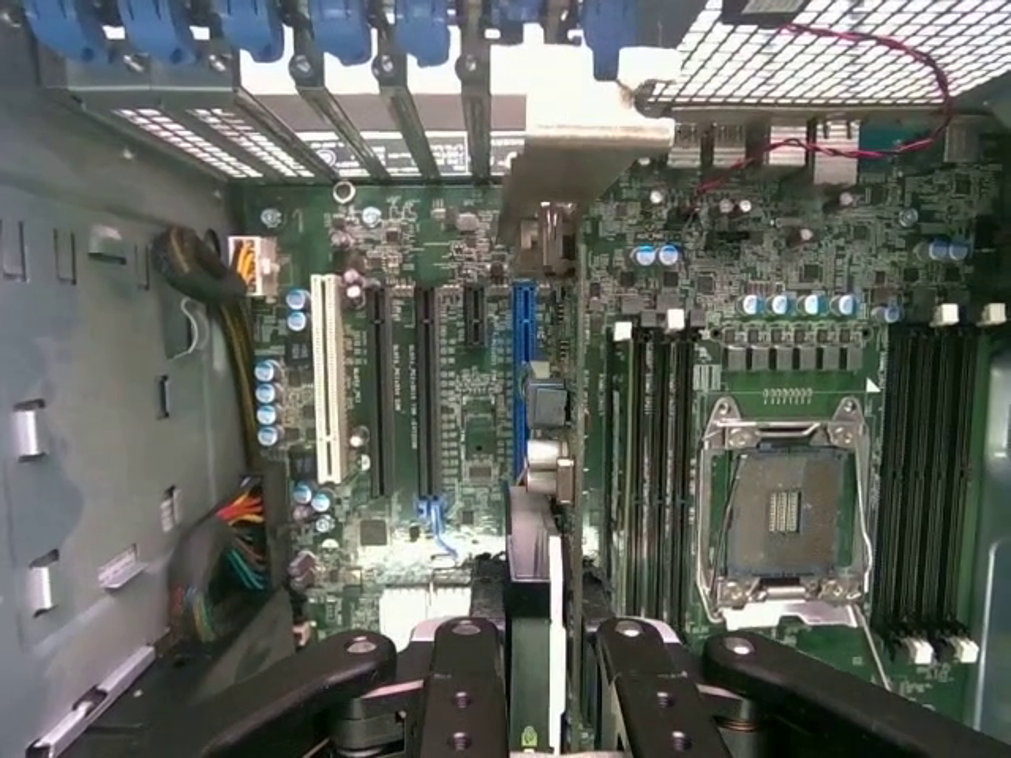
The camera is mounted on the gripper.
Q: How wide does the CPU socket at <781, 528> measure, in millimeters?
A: I'd say 74 mm.
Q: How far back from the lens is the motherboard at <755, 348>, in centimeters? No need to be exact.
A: Approximately 26 cm.
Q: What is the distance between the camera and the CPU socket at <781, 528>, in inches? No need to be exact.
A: Somewhere near 11 in.
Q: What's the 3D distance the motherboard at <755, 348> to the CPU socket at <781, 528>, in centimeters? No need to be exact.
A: Best guess: 8 cm.
